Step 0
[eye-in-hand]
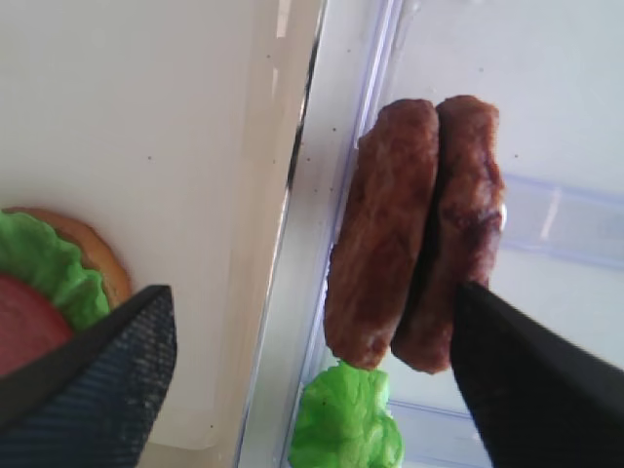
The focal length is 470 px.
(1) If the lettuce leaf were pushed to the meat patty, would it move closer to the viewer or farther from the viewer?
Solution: closer
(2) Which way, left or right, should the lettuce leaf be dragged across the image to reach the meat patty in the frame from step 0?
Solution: right
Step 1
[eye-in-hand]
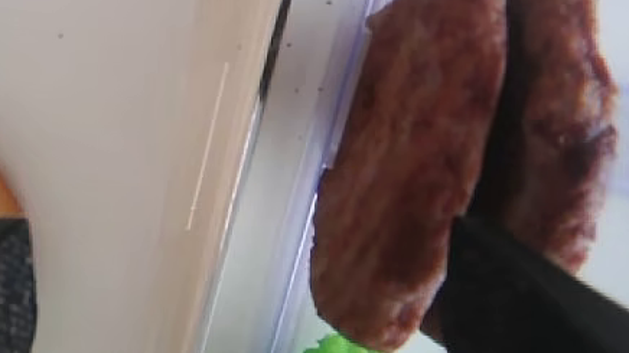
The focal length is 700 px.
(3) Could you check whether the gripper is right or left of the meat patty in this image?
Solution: left
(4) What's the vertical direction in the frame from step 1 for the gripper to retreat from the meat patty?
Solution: down
